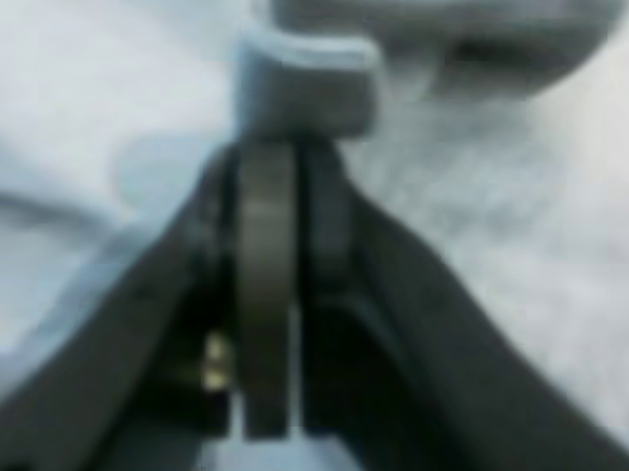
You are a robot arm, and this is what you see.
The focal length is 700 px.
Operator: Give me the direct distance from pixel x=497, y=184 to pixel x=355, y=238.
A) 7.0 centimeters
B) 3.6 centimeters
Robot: A
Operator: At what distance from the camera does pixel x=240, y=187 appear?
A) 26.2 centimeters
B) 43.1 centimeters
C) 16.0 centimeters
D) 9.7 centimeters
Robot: D
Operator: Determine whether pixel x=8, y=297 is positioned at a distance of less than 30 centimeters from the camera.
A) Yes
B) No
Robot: A
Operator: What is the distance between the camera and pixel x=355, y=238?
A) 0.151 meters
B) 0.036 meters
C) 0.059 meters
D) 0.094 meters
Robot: D
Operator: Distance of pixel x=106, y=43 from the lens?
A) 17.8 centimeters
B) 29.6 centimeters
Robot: A
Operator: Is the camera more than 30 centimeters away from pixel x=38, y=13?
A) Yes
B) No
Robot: B
